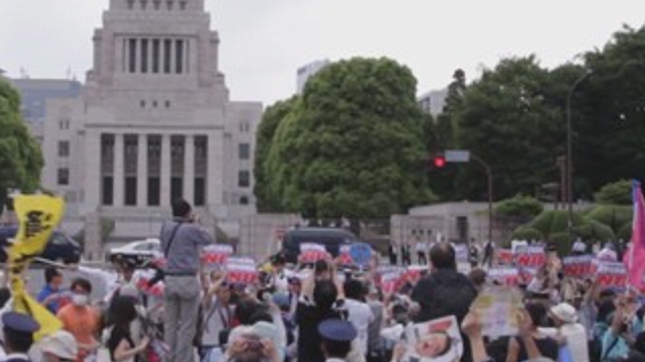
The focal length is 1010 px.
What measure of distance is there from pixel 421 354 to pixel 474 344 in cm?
55

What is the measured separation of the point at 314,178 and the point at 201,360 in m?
45.3

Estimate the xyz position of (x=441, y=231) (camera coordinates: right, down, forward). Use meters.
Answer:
(5.95, 2.55, 51.89)

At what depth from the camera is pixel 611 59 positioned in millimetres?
58227

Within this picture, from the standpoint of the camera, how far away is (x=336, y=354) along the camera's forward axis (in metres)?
6.13

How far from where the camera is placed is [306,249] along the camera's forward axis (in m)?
16.0

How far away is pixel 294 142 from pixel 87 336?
165 feet

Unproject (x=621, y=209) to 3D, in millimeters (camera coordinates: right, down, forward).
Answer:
(12471, 1191, 43913)

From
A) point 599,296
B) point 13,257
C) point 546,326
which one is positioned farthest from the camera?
point 599,296

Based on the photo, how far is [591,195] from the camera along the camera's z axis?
194 ft

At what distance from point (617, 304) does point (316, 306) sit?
361 centimetres

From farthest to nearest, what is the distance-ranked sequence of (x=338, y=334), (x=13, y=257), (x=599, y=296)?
(x=599, y=296), (x=13, y=257), (x=338, y=334)

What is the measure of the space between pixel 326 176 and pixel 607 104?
53.5ft

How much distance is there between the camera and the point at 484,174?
59.7 m

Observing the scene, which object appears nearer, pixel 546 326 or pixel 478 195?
pixel 546 326

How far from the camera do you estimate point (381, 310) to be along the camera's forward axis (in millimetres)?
10919

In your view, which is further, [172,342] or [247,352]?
[172,342]

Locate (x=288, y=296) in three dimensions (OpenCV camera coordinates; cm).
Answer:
(-44, 146, 1287)

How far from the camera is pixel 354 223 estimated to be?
5639 cm

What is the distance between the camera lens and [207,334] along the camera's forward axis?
459 inches

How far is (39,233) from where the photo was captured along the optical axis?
7.87m

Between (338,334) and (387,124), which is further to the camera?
(387,124)

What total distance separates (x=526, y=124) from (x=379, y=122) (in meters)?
8.13
